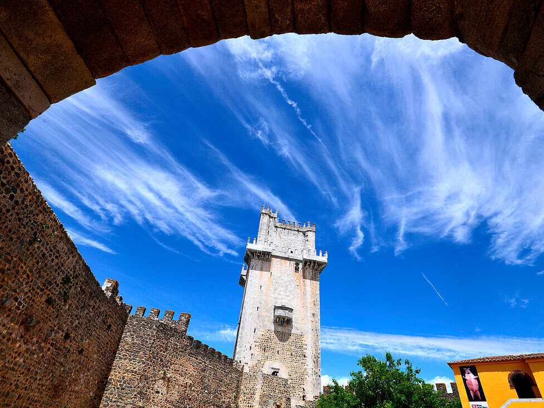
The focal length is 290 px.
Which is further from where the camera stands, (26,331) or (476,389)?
(476,389)

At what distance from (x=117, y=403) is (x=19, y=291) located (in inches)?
293

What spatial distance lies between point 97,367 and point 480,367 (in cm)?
2161

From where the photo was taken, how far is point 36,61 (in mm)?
2284

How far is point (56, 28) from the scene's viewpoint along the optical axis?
2.24 m

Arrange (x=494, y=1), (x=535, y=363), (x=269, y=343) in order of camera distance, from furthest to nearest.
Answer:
(x=269, y=343), (x=535, y=363), (x=494, y=1)

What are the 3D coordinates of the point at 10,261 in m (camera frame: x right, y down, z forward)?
(-5.41, 1.20, 6.02)

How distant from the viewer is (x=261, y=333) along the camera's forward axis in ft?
83.7

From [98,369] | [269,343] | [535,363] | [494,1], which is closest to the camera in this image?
[494,1]

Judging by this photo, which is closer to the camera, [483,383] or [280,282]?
[483,383]

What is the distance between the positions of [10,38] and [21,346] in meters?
7.25

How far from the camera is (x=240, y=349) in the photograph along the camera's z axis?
81.0 ft

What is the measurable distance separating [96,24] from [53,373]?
9.23 metres

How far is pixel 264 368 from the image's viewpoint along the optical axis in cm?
2377

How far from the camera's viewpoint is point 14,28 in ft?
6.98

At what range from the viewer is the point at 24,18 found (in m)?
2.14

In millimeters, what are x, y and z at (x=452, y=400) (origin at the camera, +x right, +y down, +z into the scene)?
(13616, 14799, 21474)

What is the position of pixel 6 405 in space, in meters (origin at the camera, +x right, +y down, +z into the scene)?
(-5.76, 4.37, 6.30)

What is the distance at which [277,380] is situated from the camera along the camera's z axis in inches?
781

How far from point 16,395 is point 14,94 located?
25.4 feet

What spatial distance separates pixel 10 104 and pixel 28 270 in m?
5.97

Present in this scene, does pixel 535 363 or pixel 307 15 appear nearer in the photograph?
pixel 307 15

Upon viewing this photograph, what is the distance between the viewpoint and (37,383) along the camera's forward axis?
7179mm
